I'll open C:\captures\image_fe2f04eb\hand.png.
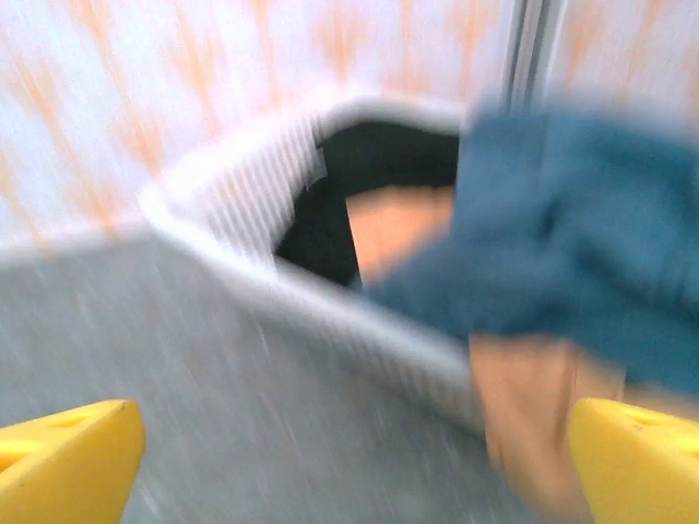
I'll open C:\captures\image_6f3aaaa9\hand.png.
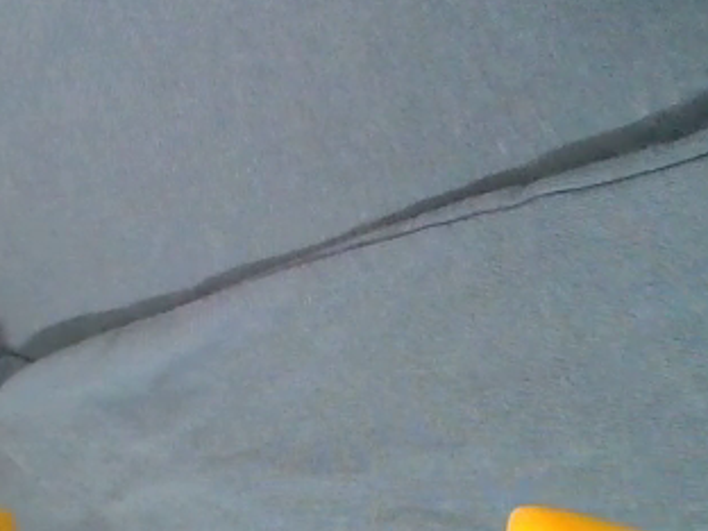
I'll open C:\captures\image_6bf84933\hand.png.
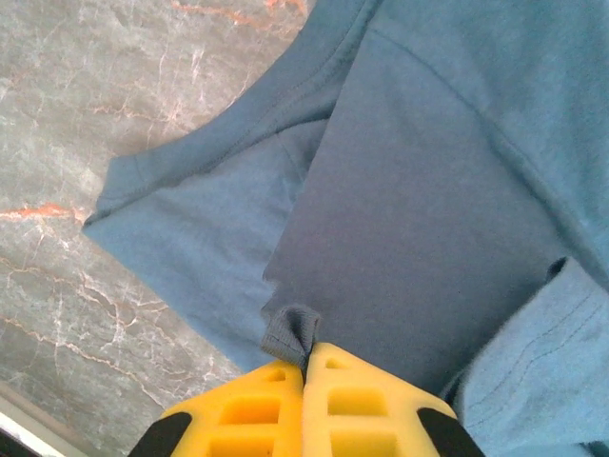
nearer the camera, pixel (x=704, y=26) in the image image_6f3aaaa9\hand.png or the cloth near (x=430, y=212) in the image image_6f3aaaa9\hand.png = pixel (x=704, y=26) in the image image_6f3aaaa9\hand.png
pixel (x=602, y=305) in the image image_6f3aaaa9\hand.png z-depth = 17 cm
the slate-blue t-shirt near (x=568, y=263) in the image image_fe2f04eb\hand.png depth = 18 cm
